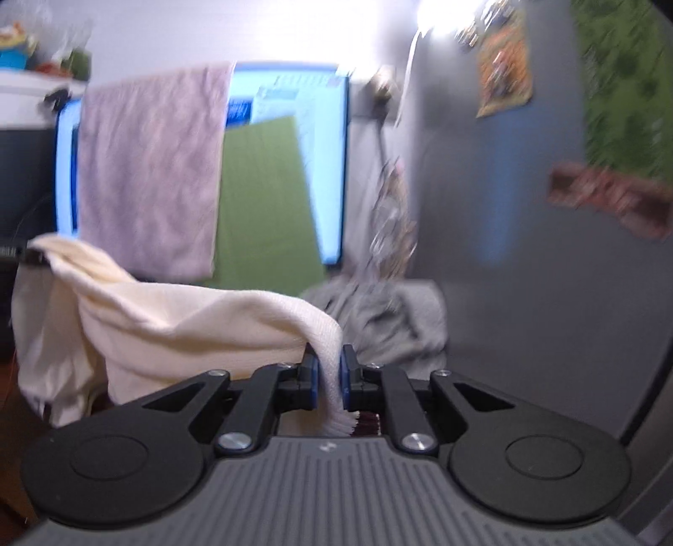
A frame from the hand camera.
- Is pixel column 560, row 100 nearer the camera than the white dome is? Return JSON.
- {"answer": null}
